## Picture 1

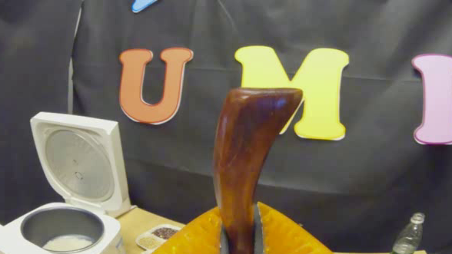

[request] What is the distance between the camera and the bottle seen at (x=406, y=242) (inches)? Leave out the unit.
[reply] 14.9
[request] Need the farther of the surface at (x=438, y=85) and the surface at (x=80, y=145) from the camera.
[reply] surface at (x=438, y=85)
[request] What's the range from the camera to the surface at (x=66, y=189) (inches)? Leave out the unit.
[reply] 20.1
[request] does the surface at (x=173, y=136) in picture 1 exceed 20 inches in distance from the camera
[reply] yes
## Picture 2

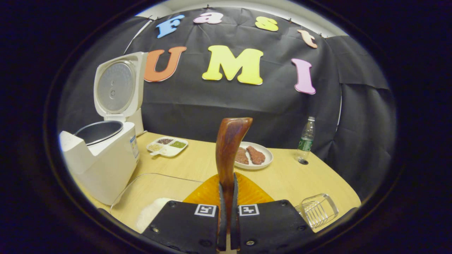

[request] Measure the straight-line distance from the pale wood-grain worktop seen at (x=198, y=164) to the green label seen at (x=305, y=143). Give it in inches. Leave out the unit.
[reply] 17.7
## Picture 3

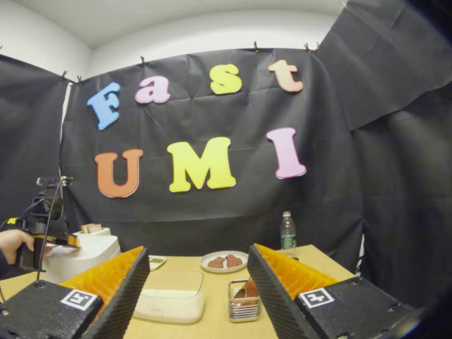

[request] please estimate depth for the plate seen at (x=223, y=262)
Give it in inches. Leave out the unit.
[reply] 29.9
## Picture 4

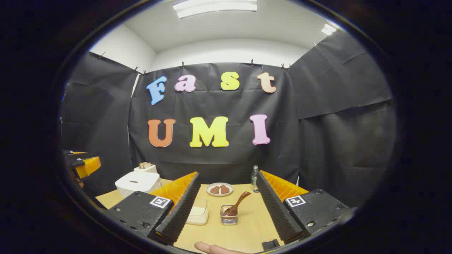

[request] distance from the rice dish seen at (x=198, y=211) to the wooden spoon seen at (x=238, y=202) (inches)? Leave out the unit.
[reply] 9.1
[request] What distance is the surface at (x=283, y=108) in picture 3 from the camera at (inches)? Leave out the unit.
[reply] 44.8
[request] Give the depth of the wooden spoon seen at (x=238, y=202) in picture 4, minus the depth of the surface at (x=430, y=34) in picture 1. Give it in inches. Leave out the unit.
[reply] -5.3
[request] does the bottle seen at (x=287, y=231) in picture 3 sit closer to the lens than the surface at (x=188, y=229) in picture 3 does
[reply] yes
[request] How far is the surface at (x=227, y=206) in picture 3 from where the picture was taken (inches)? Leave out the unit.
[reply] 39.5
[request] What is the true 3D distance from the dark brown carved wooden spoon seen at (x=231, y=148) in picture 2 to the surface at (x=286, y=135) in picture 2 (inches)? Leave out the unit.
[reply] 27.1
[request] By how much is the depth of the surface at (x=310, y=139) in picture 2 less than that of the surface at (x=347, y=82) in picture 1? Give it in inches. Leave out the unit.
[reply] 10.7
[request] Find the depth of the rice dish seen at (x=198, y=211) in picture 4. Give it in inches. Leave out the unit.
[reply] 16.8
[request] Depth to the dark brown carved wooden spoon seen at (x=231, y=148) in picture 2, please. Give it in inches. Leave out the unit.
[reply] 3.7
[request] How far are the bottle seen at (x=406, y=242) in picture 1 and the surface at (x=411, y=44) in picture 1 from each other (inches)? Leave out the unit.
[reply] 25.8
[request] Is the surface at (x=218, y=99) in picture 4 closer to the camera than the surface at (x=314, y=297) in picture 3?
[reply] no
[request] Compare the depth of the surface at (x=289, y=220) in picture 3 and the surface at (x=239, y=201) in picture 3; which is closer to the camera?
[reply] surface at (x=289, y=220) in picture 3
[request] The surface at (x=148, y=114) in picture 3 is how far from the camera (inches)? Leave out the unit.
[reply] 44.4
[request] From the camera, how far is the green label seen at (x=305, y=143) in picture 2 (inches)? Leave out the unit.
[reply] 15.7
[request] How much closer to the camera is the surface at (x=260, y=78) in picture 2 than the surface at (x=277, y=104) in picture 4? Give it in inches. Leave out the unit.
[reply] 19.2
